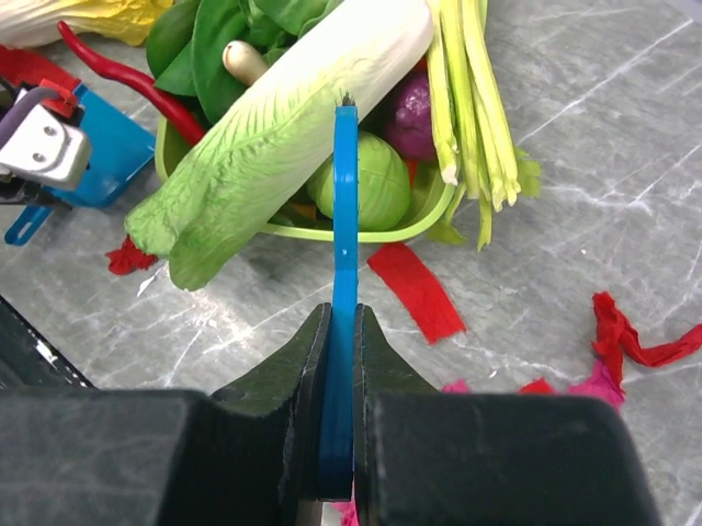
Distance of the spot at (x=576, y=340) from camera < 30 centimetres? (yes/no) No
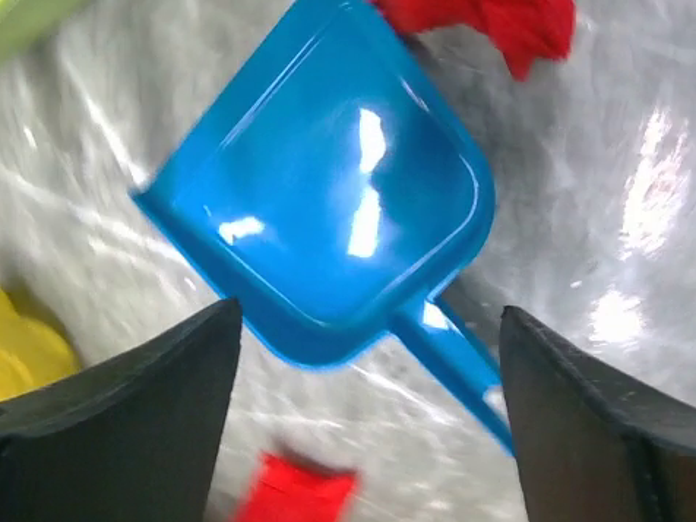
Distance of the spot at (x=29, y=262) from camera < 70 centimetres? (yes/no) Yes
